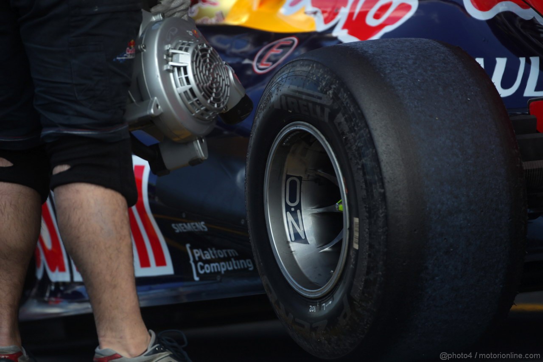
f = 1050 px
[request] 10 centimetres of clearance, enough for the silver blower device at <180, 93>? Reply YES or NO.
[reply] NO.
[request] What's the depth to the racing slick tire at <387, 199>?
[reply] Close to 187.0 centimetres.
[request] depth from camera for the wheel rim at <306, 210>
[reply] Roughly 227.8 centimetres.
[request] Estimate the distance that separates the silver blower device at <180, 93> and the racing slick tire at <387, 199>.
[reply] Approximately 54.5 centimetres.
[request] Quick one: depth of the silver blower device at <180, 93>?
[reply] It's about 217.9 centimetres away.
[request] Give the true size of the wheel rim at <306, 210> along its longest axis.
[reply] Roughly 37.9 centimetres.
